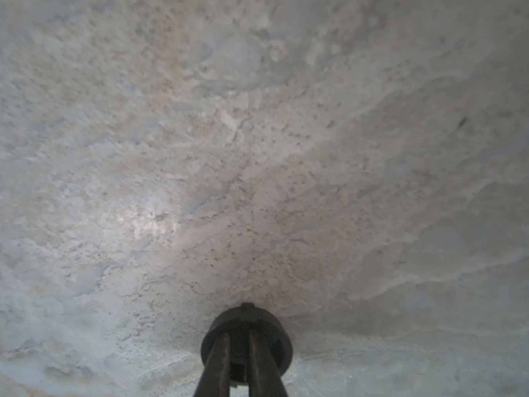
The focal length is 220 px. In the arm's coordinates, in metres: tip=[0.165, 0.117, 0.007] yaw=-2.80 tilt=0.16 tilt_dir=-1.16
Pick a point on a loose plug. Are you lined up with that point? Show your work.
Loose plug: pixel (246, 319)
Going straight down, the gripper lands at: (239, 337)
Offset right in the picture: about 0.002 m
Offset up in the picture: about 0.011 m
Picture right, in the arm's axes = (cos(yaw), sin(yaw)) = (cos(-2.80), sin(-2.80)) = (-0.942, -0.335)
Picture up, in the arm's axes = (-sin(yaw), cos(yaw)) = (0.335, -0.942)
Move = offset right * picture right + offset up * picture up = 0.002 * (-0.942, -0.335) + 0.011 * (0.335, -0.942) = (0.002, -0.011) m
Target = tip + move = (0.165, 0.117) + (0.002, -0.011) = (0.167, 0.106) m
Length of the move = sqrt(0.002^2 + (-0.011)^2) = 0.011 m
Lined up (within 0.02 m)? 0.011 < 0.02, so yes
